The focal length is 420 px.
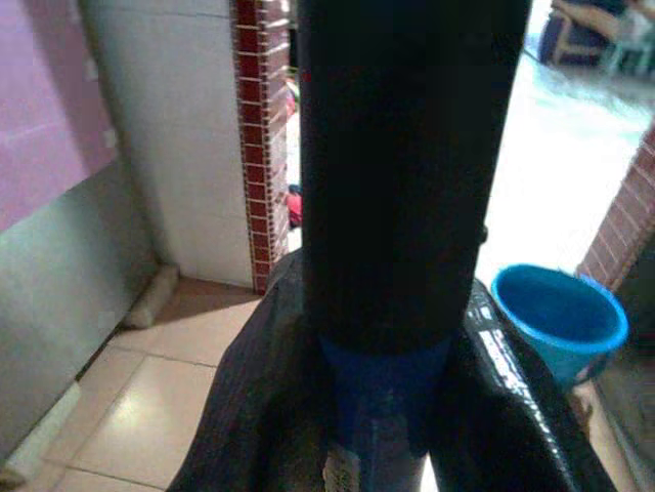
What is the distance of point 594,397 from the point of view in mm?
933

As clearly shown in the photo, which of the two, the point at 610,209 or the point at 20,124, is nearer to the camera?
the point at 20,124

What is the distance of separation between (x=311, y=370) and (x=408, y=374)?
0.015 metres

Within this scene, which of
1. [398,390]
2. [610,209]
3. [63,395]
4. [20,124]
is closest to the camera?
[398,390]

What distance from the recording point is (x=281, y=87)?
0.922 metres

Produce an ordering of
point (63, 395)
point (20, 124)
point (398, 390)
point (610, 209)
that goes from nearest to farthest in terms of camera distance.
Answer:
point (398, 390), point (20, 124), point (63, 395), point (610, 209)

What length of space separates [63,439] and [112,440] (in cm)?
9.5

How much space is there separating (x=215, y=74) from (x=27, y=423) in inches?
29.51

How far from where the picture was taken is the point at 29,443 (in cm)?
77.1

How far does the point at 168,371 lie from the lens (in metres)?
0.949

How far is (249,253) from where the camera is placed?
109.6 centimetres

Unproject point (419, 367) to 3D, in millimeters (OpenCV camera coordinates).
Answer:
(13, 19, 62)

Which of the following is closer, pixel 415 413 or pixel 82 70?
pixel 415 413

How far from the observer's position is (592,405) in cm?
91.5

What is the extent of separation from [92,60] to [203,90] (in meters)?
0.204

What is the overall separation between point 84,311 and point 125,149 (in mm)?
364

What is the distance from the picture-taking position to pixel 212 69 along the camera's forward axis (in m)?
0.841

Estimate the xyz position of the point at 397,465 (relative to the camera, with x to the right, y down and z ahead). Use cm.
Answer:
(1.2, 3.8, 7.1)

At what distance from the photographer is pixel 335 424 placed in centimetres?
6.7

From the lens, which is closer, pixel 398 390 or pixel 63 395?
pixel 398 390

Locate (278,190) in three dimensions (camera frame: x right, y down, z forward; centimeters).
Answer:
(-12.6, -12.6, 102.6)

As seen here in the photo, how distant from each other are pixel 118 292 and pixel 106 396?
8.84 inches

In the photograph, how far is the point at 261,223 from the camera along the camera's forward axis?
102.5cm
